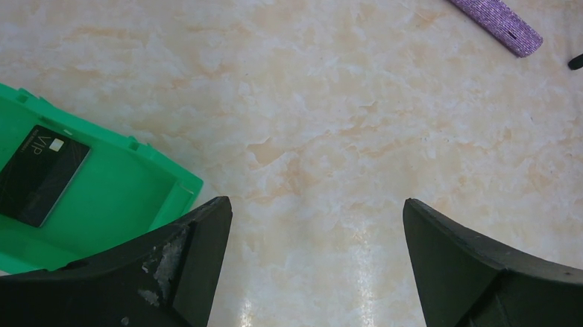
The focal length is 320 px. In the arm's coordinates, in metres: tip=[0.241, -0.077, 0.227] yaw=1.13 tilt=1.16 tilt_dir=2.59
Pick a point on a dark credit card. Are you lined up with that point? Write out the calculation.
Dark credit card: pixel (36, 176)
Spot straight below the gripper: (265, 234)
Error right in the picture ≈ -0.219 m
Error up in the picture ≈ 0.048 m
Picture right, in the arm's axes = (cos(yaw), sin(yaw)) = (cos(1.13), sin(1.13)) = (0.427, 0.904)
Picture up, in the arm's axes = (-sin(yaw), cos(yaw)) = (-0.904, 0.427)
Move = error right × picture right + error up × picture up = -0.219 × (0.427, 0.904) + 0.048 × (-0.904, 0.427) = (-0.137, -0.177) m
Goal = tip + move = (0.241, -0.077) + (-0.137, -0.177) = (0.104, -0.254) m
Distance to move = √((-0.137)² + (-0.177)²) = 0.224 m
Lined up (within 0.02 m)? 0.224 ≥ 0.02, so no
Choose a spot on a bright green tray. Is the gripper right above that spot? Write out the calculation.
Bright green tray: pixel (130, 191)
Spot straight below the gripper: (265, 234)
Error right in the picture ≈ -0.137 m
Error up in the picture ≈ 0.039 m
Picture right, in the arm's axes = (cos(yaw), sin(yaw)) = (cos(1.13), sin(1.13)) = (0.427, 0.904)
Picture up, in the arm's axes = (-sin(yaw), cos(yaw)) = (-0.904, 0.427)
Move = error right × picture right + error up × picture up = -0.137 × (0.427, 0.904) + 0.039 × (-0.904, 0.427) = (-0.094, -0.107) m
Goal = tip + move = (0.241, -0.077) + (-0.094, -0.107) = (0.147, -0.184) m
Distance to move = √((-0.094)² + (-0.107)²) = 0.142 m
Lined up (within 0.02 m)? 0.142 ≥ 0.02, so no
